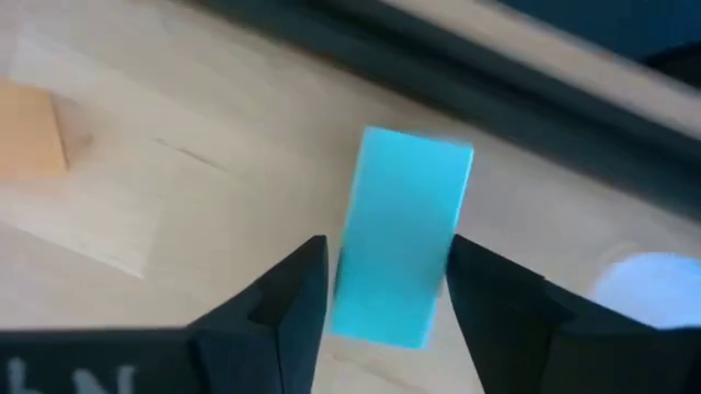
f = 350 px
Find the distance between the teal block at pixel 412,173 and the camera. Give it in inches.
Answer:
3.7
Determine whether the orange block at pixel 33,159 is positioned to the right of the gripper in the frame.
Answer:
nope
i need the depth for the orange block at pixel 33,159
Give it in inches.
Answer:
5.2
